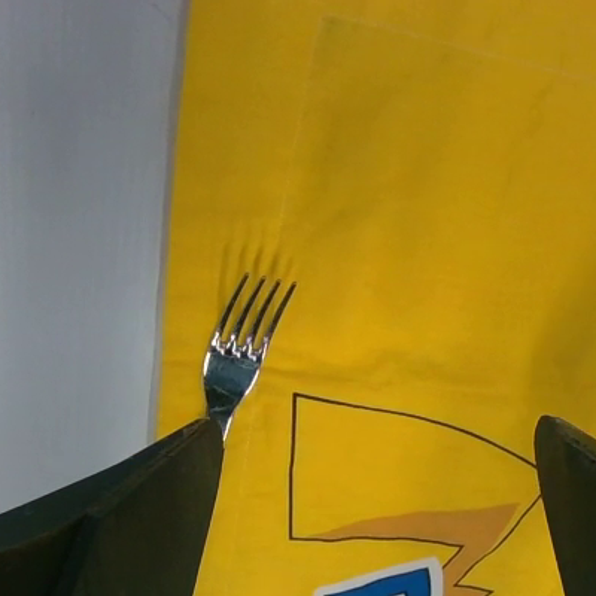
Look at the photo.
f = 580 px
Query: Give me the fingertip distance to the fork.
a) 7 centimetres
b) 12 centimetres
Result: b)
